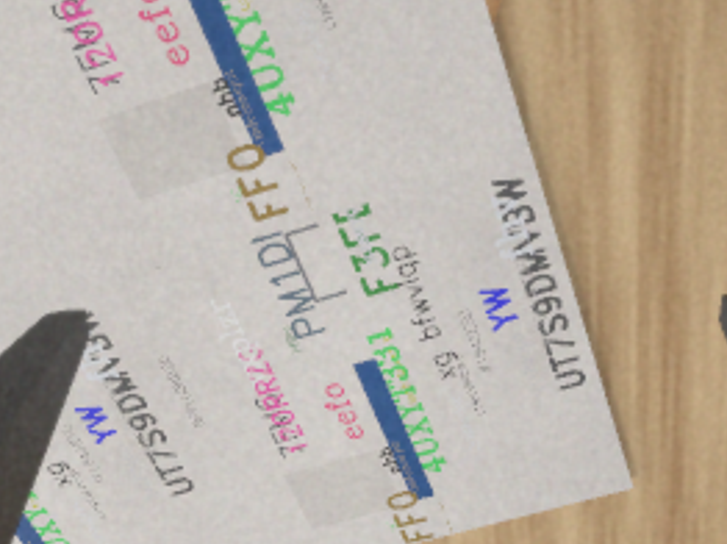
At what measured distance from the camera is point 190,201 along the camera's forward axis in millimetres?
190

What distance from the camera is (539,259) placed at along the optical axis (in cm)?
19.4

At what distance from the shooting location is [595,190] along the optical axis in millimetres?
189

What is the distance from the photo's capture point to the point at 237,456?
0.220 metres
